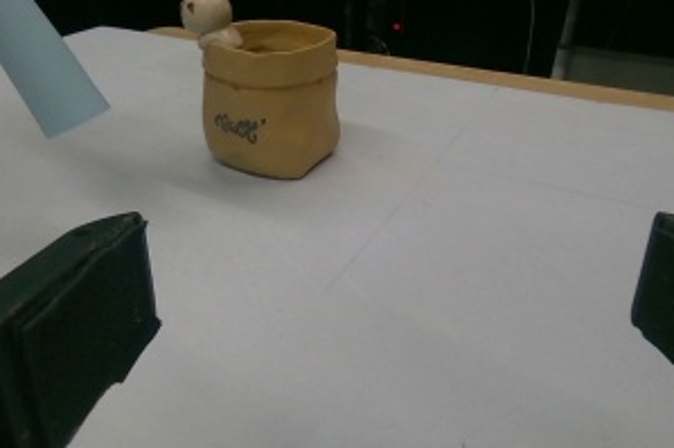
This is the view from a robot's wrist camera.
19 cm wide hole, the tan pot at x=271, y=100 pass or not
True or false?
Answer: true
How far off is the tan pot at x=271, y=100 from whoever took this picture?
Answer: about 26.6 cm
